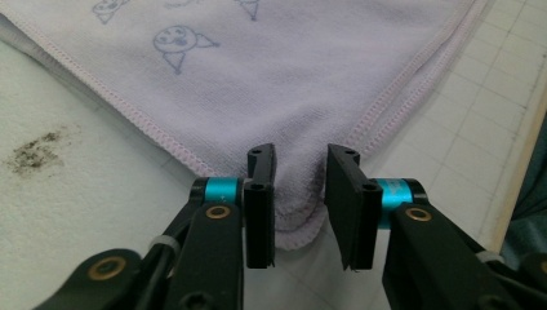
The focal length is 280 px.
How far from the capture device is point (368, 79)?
5.24 inches

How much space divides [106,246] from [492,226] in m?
0.149

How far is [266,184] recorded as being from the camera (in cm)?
7.2

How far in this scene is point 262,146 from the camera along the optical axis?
0.096m

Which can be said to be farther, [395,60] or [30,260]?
[395,60]

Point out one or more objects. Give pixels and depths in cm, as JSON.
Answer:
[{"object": "towel", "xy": [299, 213], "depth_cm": 9.4}]

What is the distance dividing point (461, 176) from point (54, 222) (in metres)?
0.167

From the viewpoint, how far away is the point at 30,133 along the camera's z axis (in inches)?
4.88

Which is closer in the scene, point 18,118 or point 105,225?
point 105,225

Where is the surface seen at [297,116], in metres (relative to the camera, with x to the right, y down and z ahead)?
(0.009, -0.015, 0.113)

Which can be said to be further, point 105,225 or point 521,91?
point 521,91

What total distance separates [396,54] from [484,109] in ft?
0.172

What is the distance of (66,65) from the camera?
135mm

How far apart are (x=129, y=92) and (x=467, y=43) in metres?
0.191

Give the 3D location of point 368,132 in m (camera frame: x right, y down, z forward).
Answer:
(0.038, -0.009, 0.114)

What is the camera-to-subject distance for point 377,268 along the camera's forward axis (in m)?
0.101

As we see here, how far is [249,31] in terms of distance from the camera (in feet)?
0.499

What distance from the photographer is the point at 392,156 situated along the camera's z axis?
4.83 inches
